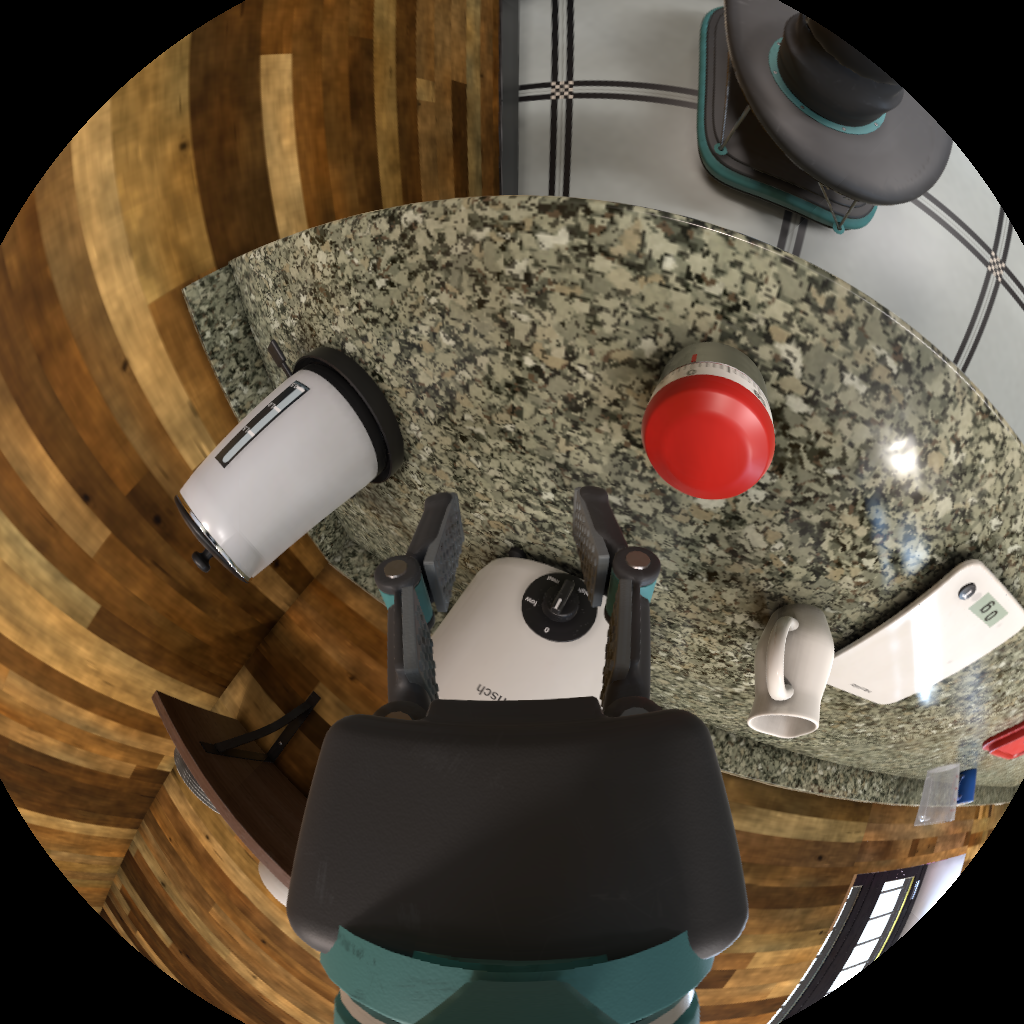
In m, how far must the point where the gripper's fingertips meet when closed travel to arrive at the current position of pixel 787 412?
0.16

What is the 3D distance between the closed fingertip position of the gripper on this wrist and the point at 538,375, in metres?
0.13

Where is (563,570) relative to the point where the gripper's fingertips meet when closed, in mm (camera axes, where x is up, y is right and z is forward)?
(-55, 53, 232)

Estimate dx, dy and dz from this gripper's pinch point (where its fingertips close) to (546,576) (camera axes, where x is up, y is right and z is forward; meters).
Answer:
(-0.055, 0.031, 0.196)

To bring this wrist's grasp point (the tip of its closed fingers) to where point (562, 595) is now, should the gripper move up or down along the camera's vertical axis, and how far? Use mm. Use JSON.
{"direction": "down", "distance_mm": 64}

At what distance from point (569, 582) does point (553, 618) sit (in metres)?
0.04

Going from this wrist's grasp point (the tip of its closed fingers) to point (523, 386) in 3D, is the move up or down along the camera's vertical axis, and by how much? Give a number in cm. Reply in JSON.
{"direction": "up", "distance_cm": 9.4}

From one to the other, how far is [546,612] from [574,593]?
0.101 ft

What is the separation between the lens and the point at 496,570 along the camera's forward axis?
1.200 ft

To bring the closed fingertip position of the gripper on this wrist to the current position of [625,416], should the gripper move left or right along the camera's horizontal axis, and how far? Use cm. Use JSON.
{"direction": "right", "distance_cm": 6.9}

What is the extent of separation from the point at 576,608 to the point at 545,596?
0.098 ft

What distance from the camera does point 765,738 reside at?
1.418 feet

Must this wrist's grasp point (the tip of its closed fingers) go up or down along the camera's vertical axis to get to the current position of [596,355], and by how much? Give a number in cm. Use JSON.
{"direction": "up", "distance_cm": 9.9}

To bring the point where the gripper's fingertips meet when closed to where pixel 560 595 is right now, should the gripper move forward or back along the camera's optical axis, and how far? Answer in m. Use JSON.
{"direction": "forward", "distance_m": 0.157}

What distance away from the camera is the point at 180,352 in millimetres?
283

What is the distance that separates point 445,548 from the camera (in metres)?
0.12

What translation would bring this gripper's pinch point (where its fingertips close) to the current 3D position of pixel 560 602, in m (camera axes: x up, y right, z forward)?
(-0.069, 0.039, 0.153)

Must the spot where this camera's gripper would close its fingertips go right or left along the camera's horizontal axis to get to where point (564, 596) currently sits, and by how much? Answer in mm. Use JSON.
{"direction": "right", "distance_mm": 43}

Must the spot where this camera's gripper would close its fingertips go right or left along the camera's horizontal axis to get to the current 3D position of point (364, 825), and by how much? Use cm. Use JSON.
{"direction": "left", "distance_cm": 2.4}

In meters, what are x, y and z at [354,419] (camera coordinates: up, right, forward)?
(0.088, -0.150, 0.301)
